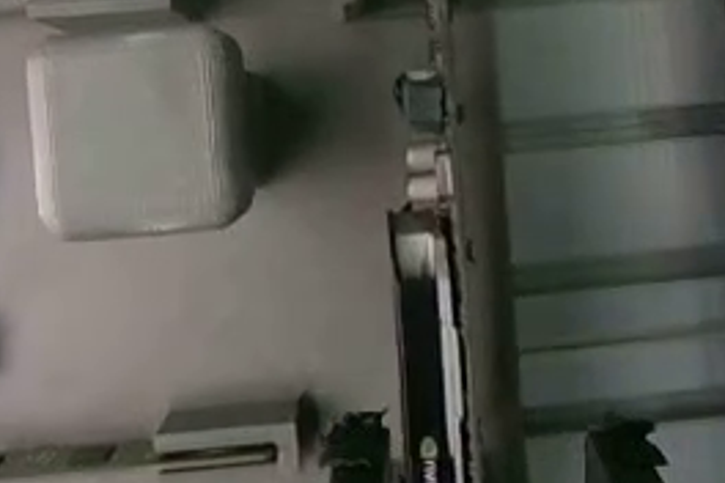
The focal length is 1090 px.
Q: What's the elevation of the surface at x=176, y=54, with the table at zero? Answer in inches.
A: 5.6 in
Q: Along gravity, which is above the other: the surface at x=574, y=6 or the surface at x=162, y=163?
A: the surface at x=162, y=163
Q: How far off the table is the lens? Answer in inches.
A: 11.5 in
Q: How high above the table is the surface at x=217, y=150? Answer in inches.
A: 5.6 in
